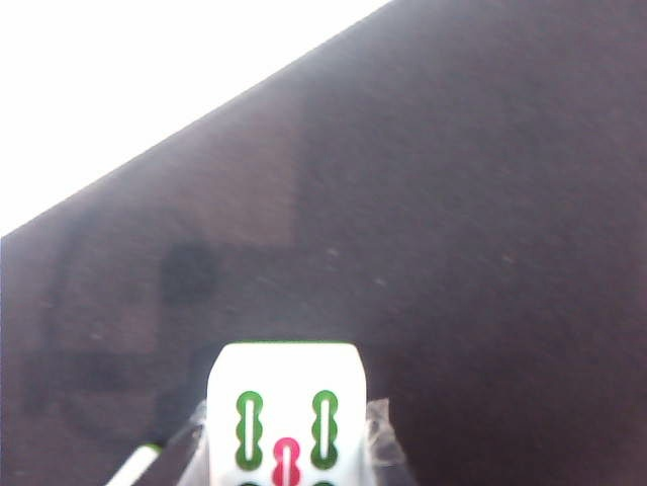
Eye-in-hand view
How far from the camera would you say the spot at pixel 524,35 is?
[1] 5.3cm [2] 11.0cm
2
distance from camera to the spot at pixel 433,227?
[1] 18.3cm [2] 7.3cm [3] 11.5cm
3
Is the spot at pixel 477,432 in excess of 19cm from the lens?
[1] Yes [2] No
2
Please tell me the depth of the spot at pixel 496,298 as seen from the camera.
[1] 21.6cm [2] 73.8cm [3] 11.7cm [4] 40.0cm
3
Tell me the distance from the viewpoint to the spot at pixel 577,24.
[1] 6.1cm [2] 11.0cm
2
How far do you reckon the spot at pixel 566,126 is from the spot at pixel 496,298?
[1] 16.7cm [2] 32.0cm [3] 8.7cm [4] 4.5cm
4
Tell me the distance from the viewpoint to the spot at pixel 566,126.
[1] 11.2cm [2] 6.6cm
1
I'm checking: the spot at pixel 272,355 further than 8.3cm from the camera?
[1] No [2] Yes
2
